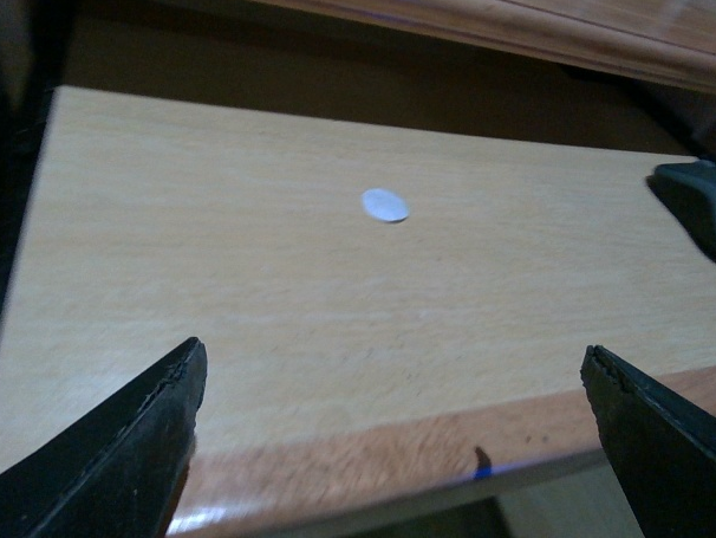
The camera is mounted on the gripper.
If I wanted my jaws lined up with the mouse at (692,189), how far would I slide sideways in centimetres? Round it. Return JSON. Positive means left. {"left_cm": -23}
If the gripper moves 18 centimeters in the direction it points, is it still short of the mouse at (692,189), or not? Return JSON. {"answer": true}
